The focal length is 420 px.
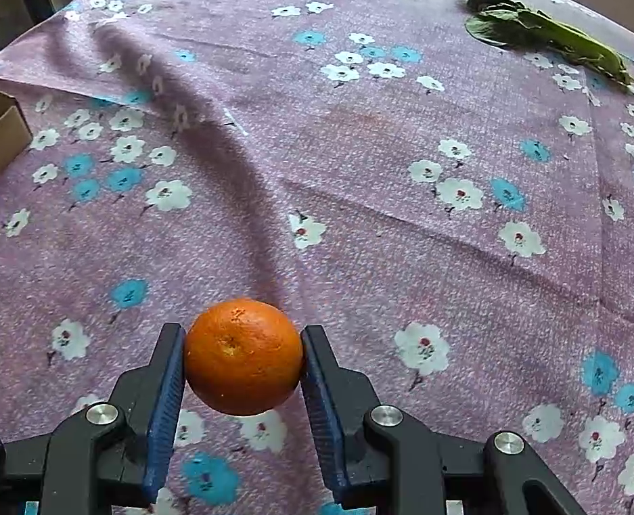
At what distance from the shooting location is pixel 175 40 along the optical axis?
12.36 inches

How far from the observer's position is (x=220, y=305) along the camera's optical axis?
11.5 centimetres

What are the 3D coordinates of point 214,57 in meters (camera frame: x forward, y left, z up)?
(0.296, 0.077, 0.160)

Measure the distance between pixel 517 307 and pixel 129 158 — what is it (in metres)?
0.236

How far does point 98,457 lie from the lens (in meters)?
0.065

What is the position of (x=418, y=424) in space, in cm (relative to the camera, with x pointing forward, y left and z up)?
(8.3, -2.3, -3.6)

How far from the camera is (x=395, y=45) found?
0.998 ft

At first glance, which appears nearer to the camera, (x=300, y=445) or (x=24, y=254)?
(x=300, y=445)

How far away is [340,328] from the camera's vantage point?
0.179 metres

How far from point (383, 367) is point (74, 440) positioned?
130 mm

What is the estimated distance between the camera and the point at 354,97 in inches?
10.32

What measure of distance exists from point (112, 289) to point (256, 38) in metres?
0.241

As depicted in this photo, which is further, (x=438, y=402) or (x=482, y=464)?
(x=438, y=402)

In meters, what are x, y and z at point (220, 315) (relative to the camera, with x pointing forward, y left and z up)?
(0.111, 0.026, -0.016)

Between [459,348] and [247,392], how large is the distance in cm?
10.7

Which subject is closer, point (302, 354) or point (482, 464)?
point (482, 464)

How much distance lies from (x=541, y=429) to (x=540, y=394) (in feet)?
0.053

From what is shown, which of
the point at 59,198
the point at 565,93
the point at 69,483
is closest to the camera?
the point at 69,483

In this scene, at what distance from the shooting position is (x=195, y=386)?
108 mm

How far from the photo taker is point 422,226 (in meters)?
0.207

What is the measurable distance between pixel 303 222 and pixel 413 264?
58 millimetres

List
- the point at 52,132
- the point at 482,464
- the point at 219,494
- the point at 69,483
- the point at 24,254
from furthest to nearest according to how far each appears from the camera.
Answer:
the point at 52,132
the point at 24,254
the point at 219,494
the point at 482,464
the point at 69,483

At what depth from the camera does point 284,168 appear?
0.227m
